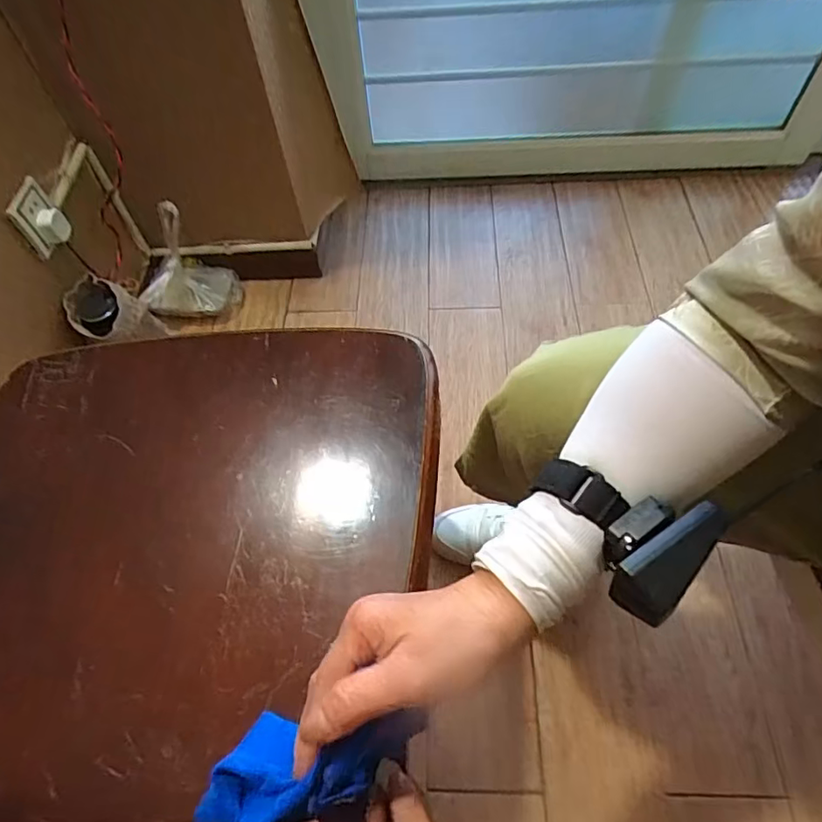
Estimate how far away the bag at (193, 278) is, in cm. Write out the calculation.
Opposite edges: (171, 202), (171, 316)
Actual size ≈ 21.2 cm
Size in pixels = 316 - 202 = 114 px
Focal length ≈ 550 px
Distance = focal length × actual size / size in pixels = 550 × 21.2 / 114 = 102.3 cm
